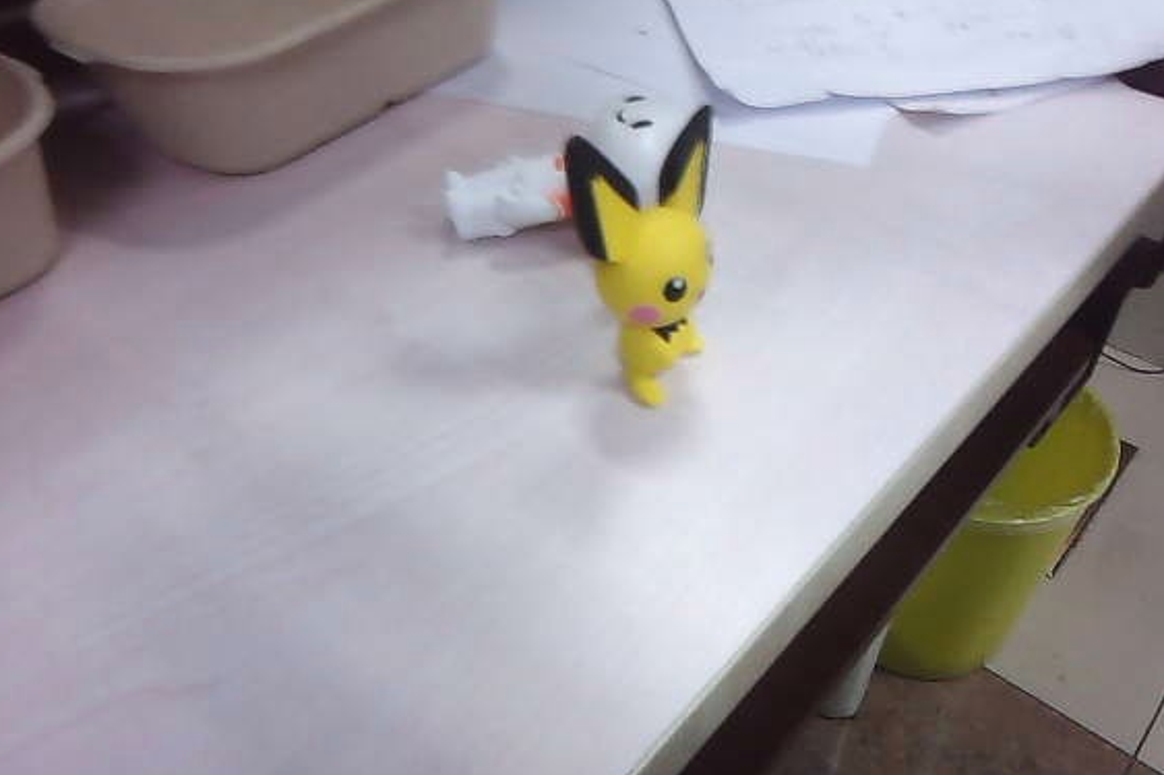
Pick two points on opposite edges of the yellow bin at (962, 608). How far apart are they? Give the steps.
Actual span ~ 32.8 cm
Edge pixels: (911, 674), (1111, 419)
Apparent span = sqrt((1111 - 911)**2 + (674 - 419)**2) = 324 px
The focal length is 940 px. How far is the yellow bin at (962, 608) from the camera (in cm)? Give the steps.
Depth = focal length * actual span / apparent span = 940 * 32.8 / 324 = 95.2 cm
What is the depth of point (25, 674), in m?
0.202
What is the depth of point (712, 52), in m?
0.402
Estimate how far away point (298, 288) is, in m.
0.293
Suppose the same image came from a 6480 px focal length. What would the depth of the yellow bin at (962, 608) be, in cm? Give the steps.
Depth = focal length * actual span / apparent span = 6480 * 32.8 / 324 = 656.0 cm
